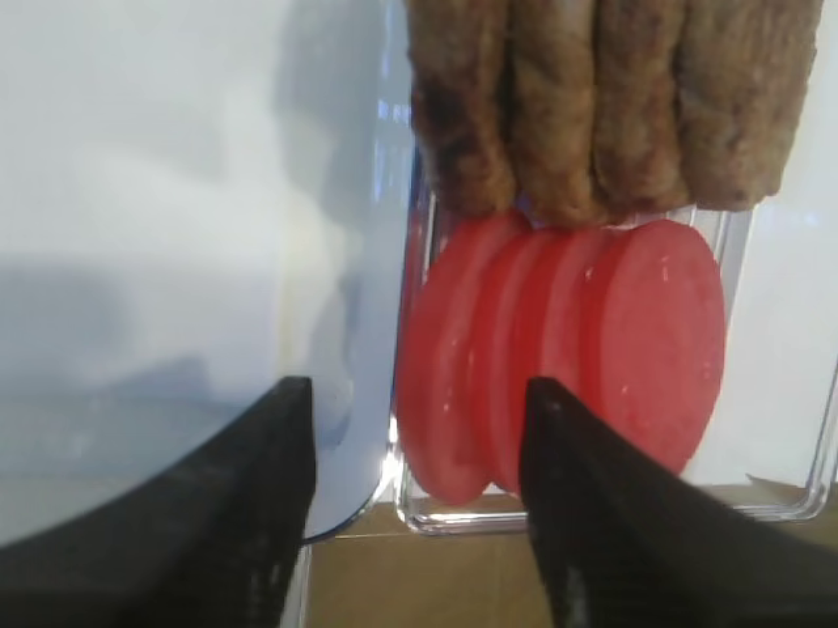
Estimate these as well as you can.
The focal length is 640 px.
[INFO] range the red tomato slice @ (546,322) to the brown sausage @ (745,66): 2.9 inches
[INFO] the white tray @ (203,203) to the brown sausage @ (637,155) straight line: 4.6 inches
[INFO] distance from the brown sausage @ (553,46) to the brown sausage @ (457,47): 1.0 inches
